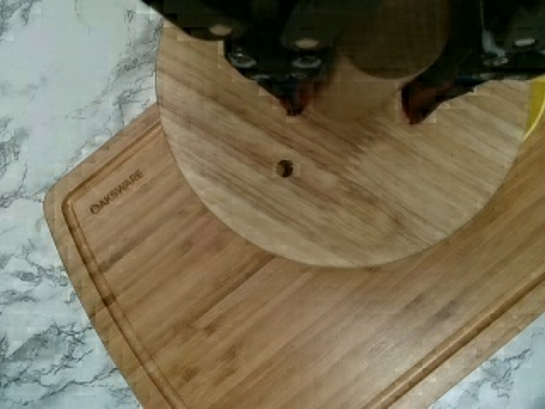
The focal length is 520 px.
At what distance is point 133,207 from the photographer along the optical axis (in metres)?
0.401

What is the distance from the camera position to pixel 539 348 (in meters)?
0.351

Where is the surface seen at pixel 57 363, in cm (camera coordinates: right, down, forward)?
(-16.6, 12.2, 40.3)

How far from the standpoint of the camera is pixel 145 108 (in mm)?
439

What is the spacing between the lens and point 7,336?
416 mm

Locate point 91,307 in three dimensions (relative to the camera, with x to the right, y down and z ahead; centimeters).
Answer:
(-13.5, 7.7, 38.9)

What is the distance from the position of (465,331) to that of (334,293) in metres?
0.087

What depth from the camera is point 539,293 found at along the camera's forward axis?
0.347 m

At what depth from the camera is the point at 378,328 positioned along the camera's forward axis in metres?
0.353

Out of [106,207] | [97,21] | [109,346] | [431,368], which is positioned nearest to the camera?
[431,368]

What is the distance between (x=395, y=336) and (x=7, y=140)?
0.361m

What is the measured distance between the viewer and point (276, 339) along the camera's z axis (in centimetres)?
36.0

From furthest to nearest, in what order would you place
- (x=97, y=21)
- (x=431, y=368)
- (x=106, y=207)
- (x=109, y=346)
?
(x=97, y=21), (x=106, y=207), (x=109, y=346), (x=431, y=368)

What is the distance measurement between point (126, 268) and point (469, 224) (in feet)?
0.809

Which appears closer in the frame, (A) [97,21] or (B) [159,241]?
(B) [159,241]

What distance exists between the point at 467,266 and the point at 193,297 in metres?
0.190

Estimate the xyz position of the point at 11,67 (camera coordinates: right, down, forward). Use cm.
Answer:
(-23.8, -12.5, 47.4)

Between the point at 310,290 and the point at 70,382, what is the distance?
0.197 metres

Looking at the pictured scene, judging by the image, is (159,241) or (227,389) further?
(159,241)

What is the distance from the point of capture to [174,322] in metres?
0.376

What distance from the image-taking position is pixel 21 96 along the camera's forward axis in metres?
0.464

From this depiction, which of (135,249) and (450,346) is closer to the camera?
(450,346)

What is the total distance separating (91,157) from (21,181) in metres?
0.076
